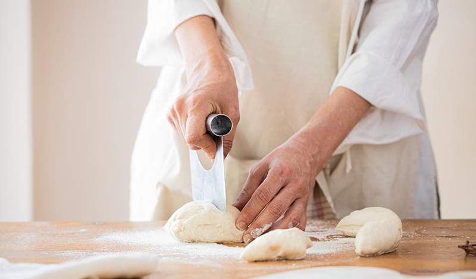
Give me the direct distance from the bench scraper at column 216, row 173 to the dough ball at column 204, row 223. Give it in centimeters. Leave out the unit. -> 6.5
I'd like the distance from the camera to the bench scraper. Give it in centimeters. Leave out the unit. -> 111.7
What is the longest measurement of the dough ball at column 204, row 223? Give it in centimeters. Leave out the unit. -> 9.5
